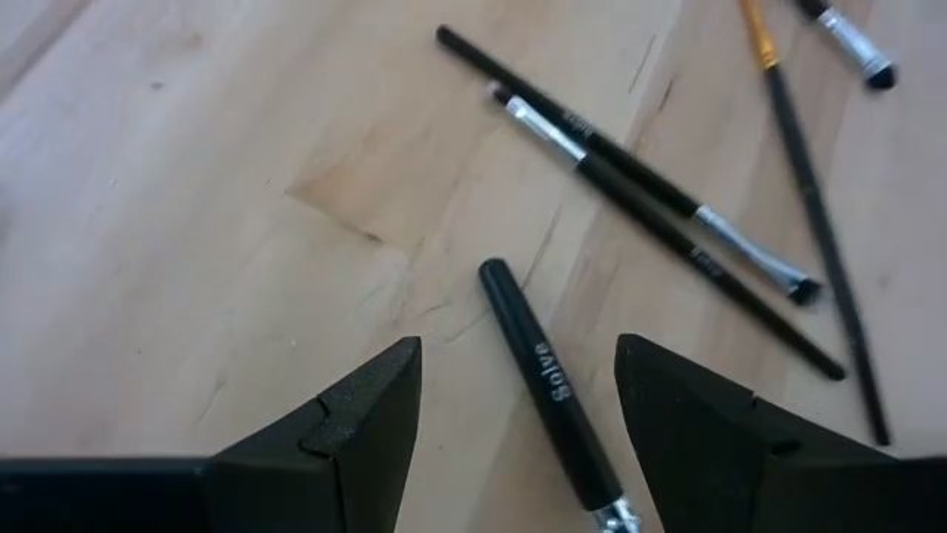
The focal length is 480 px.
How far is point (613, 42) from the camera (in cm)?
17.2
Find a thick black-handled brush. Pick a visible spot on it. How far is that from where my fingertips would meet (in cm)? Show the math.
Where the fingertips would meet: pixel (522, 354), depth ≈ 11.0 cm
Thick black-handled brush: pixel (551, 388), depth ≈ 13.1 cm
Forward = object depth - fingertip depth = 13.1 - 11.0 = 2.1 cm
Right of the fingertips ≈ 1.0 cm
Down from the fingertips ≈ 1.3 cm
Total distance = √(forward² + right² + down²) = √(2.1² + 1.0² + 1.3²) = 2.7 cm
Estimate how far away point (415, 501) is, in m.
0.128
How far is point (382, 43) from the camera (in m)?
0.162
